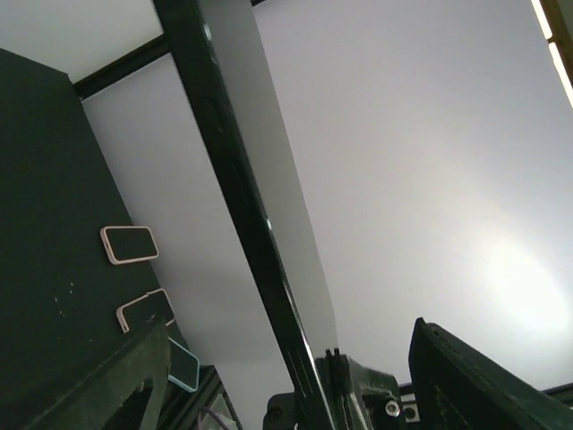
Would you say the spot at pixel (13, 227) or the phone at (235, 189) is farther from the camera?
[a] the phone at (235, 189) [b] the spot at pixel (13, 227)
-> b
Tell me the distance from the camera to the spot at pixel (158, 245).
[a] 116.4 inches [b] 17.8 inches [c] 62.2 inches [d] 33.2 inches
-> d
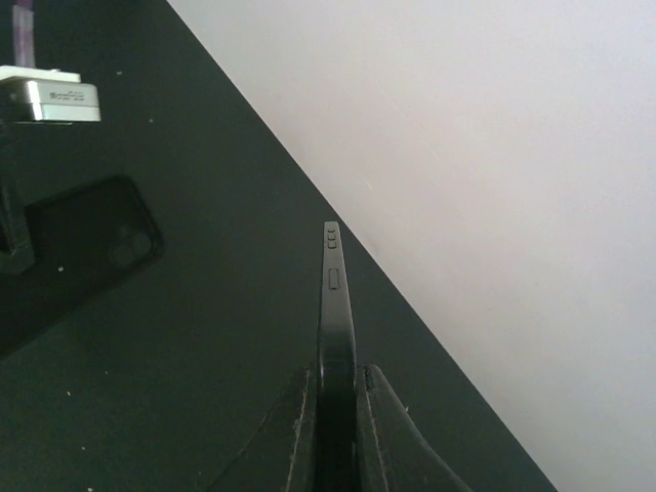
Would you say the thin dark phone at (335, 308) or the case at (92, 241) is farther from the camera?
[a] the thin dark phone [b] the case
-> b
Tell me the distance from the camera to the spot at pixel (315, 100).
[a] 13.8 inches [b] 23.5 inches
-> b
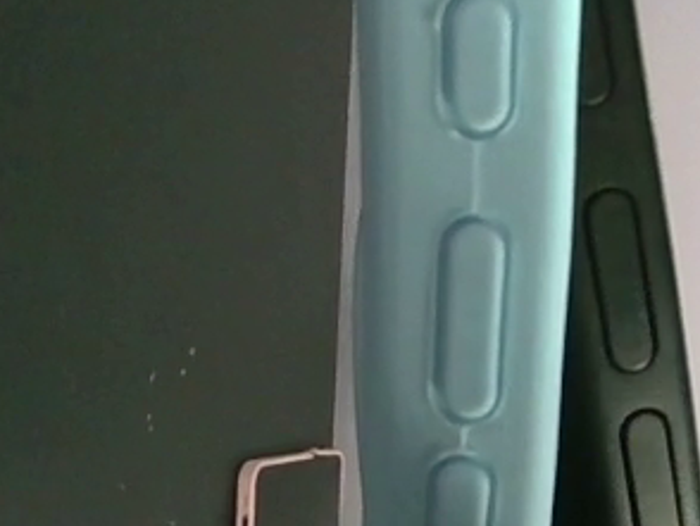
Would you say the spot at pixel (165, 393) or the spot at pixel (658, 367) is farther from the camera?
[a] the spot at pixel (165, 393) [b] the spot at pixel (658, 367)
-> a
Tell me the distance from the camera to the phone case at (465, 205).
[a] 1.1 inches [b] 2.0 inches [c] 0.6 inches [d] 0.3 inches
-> b
